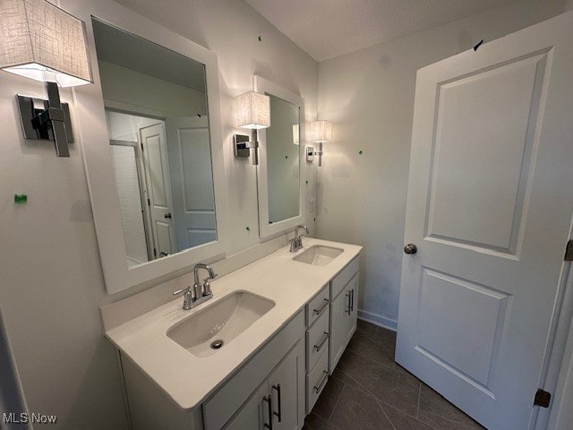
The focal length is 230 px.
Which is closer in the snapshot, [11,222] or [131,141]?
[11,222]

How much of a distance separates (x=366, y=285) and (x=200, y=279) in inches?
62.9

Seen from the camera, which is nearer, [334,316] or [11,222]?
[11,222]

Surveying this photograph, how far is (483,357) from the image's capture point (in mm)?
1267

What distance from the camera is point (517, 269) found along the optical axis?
1.11 m

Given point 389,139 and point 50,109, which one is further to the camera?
point 389,139

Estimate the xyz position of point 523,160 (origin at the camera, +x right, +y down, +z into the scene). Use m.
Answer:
(1.09, -0.25, 1.07)

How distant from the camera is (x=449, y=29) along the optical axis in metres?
1.62

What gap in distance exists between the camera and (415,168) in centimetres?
147

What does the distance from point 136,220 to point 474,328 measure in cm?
181

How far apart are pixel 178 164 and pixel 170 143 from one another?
0.10 m

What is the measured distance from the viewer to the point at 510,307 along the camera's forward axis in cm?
115

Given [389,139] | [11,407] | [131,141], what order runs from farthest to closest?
[389,139], [131,141], [11,407]

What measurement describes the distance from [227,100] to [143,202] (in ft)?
2.40

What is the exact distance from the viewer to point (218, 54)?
127 cm

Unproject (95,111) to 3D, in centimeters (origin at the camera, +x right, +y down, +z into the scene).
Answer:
(-69, -37, 84)

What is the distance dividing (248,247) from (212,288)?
379 mm

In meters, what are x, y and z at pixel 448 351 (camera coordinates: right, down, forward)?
(0.98, 0.83, 1.41)

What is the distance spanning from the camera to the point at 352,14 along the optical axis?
1.53 m

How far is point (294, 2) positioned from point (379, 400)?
2507 mm

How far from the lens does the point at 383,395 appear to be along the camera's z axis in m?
1.50

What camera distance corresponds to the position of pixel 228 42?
132 centimetres

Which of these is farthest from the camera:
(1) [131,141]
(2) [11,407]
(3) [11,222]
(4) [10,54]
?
(1) [131,141]
